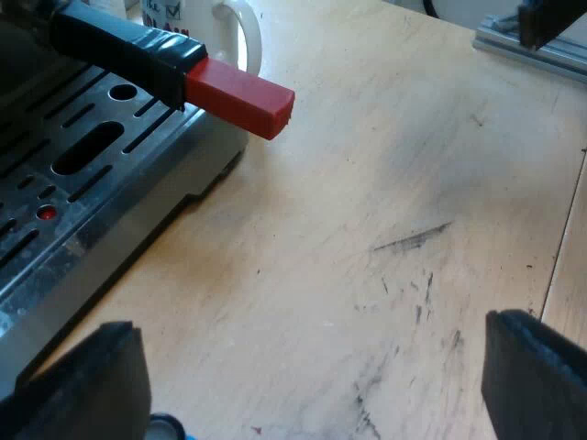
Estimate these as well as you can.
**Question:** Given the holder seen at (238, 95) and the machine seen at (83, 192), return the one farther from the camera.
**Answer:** the machine

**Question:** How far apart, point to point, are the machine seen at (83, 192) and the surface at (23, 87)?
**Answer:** roughly 4.3 inches

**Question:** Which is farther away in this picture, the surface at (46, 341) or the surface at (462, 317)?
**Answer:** the surface at (462, 317)

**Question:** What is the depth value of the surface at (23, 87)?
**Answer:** roughly 14.9 inches

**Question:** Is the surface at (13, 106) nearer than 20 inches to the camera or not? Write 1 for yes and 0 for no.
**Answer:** 1

